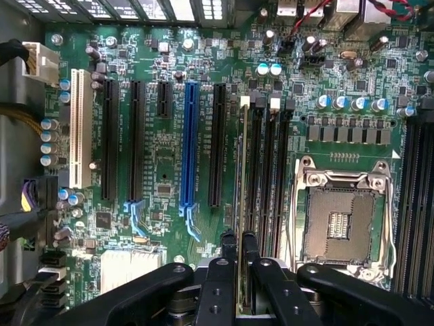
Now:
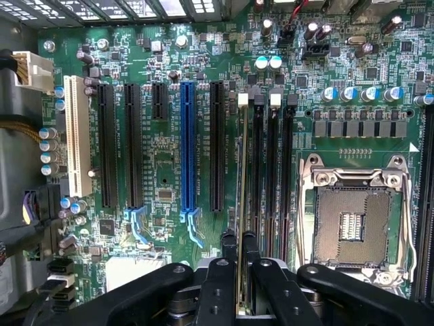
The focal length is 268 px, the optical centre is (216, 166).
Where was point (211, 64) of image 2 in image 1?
[215, 68]
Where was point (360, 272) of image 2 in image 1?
[345, 268]
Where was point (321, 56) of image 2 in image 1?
[316, 66]
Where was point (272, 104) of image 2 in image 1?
[271, 107]
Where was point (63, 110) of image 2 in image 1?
[68, 102]
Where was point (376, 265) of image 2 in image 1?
[360, 262]
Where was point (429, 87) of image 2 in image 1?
[410, 101]
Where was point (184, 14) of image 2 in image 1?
[193, 19]
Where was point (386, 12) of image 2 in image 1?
[375, 32]
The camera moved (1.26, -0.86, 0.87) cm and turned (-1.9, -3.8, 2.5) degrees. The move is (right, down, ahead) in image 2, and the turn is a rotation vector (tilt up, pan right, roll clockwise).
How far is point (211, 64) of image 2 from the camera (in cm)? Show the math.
Same point in image 1: (215, 68)
Lens distortion: small
With the camera's turn undone = (215, 68) rotated by (1.9, 3.8, -2.5) degrees = (228, 57)
Shift in x = 228 - 211 = 17 px
Pixels from centre = 228 - 216 = 12 px
Depth = (focal length * move right - pixels from centre * move ahead) / shift = (268 * 1.26 - 12 * 0.87) / 17 = (337.68 - 10.44) / 17 = 327.24 / 17 = 19.2 cm
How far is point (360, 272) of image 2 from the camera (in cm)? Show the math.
Same point in image 1: (345, 268)
Lens distortion: small
With the camera's turn undone = (345, 268) rotated by (1.9, 3.8, -2.5) degrees = (370, 255)
Shift in y = 255 - 272 = -17 px
Pixels from centre = 255 - 166 = 89 px
Depth = (focal length * move down - pixels from centre * move ahead) / shift = (268 * (-0.86) - 89 * 0.87) / (-17) = (-230.48 - 77.43) / (-17) = -307.91 / (-17) = 18.1 cm
